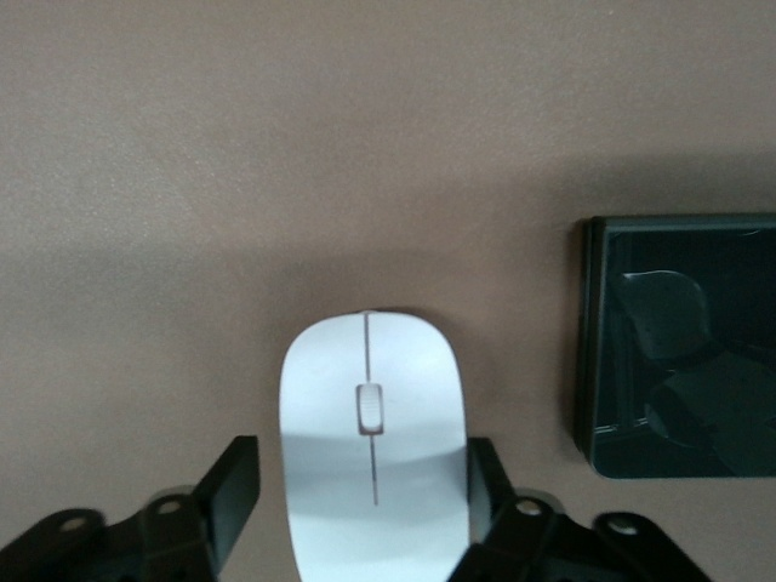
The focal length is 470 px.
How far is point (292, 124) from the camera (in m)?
0.14
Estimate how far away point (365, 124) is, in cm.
14.2
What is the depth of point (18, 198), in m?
0.15
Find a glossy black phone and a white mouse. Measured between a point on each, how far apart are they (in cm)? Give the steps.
Glossy black phone: at (679, 346), depth ≈ 14.1 cm
White mouse: at (374, 438), depth ≈ 14.5 cm
Offset in the image plane ≈ 9.7 cm
Depth offset = 14.5 - 14.1 = 0.4 cm
Distance = sqrt(offset in the image plane^2 + depth offset^2) = sqrt(9.7^2 + 0.4^2) = 9.7 cm
